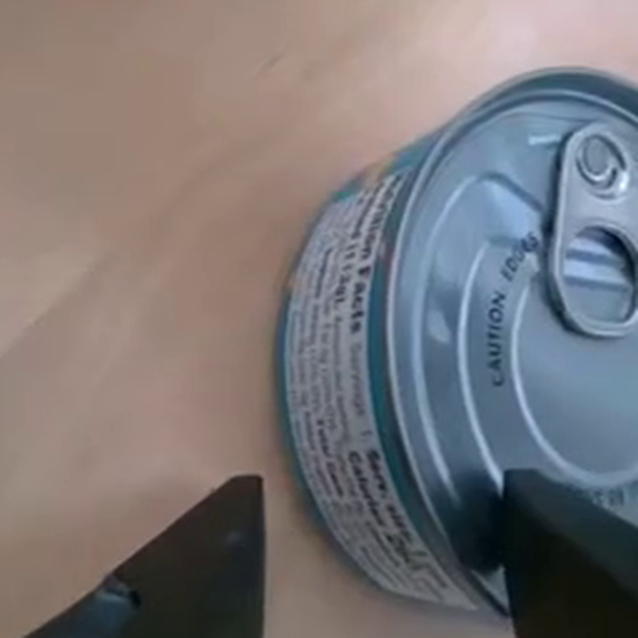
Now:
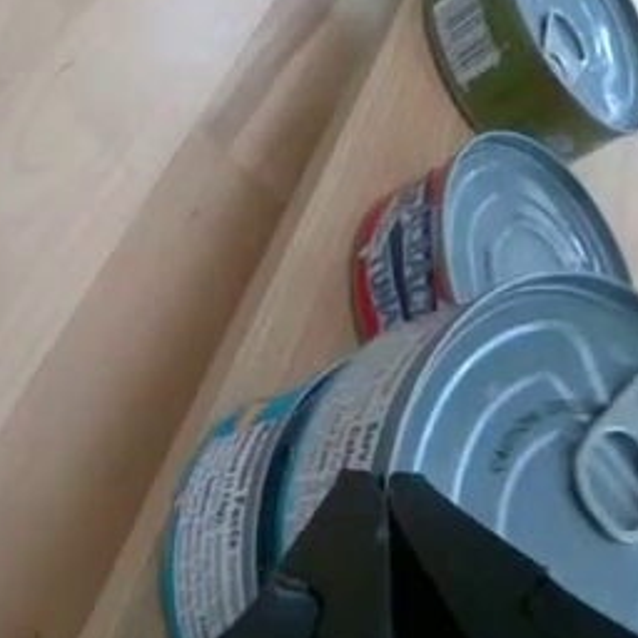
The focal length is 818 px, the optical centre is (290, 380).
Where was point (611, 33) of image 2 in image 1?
out of view
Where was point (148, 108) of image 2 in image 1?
out of view
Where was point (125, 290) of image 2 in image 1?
out of view
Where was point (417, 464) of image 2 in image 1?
moved
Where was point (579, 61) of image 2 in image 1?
out of view
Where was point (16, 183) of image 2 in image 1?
out of view
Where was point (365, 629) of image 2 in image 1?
on the gripper
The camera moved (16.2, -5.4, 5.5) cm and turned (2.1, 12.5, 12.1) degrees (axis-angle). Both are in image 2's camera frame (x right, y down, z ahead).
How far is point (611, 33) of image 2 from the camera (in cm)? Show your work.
Match in image 1: out of view, so can't triangulate
Depth by eye ≈ 28.0 cm
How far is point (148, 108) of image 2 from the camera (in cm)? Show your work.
Match in image 1: out of view, so can't triangulate
Depth by eye ≈ 23.8 cm
